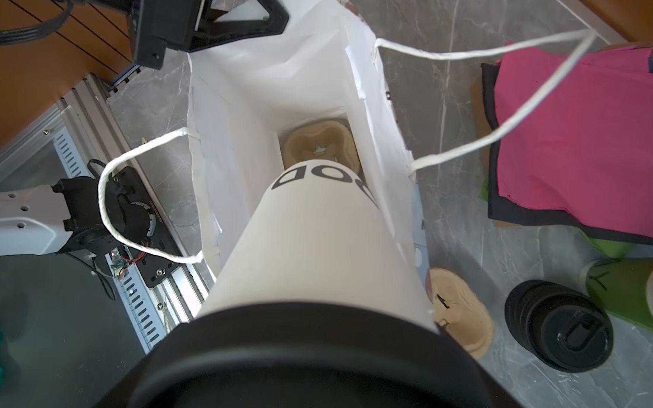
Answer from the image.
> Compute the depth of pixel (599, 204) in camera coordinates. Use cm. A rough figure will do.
Estimated at 35 centimetres.
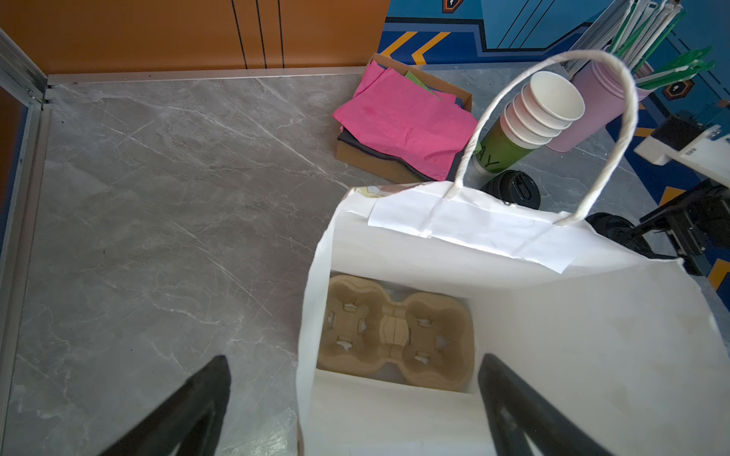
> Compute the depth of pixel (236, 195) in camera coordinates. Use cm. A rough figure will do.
Estimated at 40 centimetres.
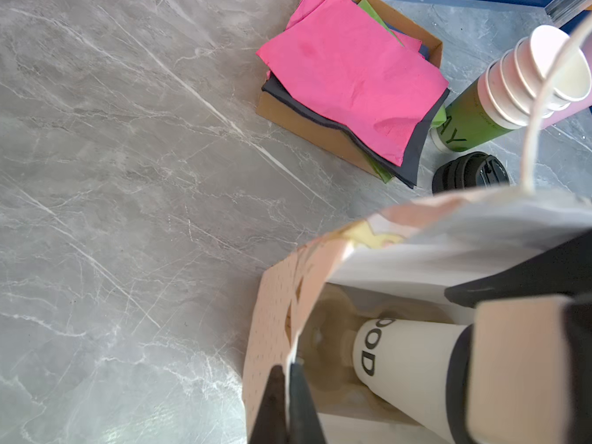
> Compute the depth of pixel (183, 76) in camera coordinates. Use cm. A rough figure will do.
Estimated at 36 centimetres.
